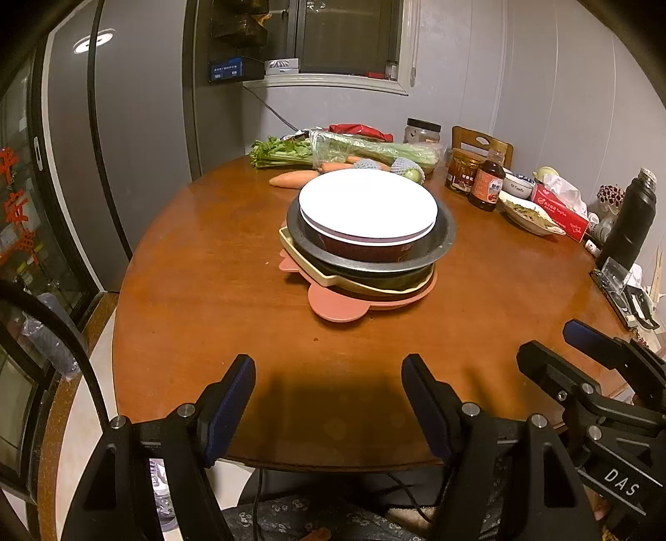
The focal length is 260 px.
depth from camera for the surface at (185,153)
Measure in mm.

692

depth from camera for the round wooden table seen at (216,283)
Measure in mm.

233

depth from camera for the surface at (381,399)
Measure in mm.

161

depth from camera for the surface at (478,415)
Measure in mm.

67

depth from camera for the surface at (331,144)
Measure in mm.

455

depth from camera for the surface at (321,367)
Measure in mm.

177

